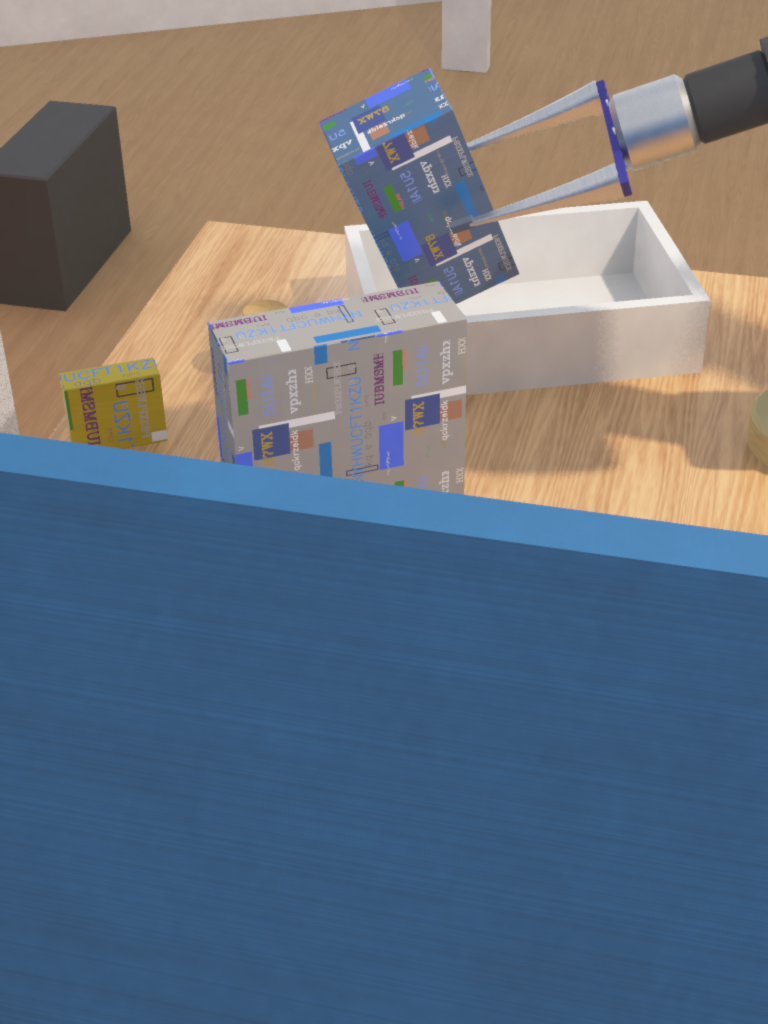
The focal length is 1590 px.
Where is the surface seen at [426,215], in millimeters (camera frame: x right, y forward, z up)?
(31, 1158, 215)

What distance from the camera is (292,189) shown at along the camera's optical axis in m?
3.607

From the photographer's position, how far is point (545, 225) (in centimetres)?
155.2

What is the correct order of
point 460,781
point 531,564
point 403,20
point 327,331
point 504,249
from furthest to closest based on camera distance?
point 403,20
point 504,249
point 327,331
point 460,781
point 531,564

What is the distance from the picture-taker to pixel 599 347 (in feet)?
4.659

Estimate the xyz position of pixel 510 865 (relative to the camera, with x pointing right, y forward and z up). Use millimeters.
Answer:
(44, 558, -124)

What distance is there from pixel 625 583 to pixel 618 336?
0.971 m

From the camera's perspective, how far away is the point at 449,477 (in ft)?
3.905

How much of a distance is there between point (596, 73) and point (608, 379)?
2.887 m

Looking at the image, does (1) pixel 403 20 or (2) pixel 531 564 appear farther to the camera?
(1) pixel 403 20

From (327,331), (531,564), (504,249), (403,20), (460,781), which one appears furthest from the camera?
(403,20)

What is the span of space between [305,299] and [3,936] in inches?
39.09

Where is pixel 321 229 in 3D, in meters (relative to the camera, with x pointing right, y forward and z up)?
(-0.135, 3.448, 0.612)

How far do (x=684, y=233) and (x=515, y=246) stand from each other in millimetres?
1945

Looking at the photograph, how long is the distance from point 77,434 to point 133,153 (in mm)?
2574

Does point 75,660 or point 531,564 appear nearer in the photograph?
point 531,564

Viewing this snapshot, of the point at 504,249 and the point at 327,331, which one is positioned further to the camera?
the point at 504,249

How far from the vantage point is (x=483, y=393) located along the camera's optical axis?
1.431 meters

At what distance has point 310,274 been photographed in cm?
161.3

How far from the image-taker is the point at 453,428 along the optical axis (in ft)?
3.821

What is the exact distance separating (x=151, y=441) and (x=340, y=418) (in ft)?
0.982

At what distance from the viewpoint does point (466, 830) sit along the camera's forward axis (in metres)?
0.552

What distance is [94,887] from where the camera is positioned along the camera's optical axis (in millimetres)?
625
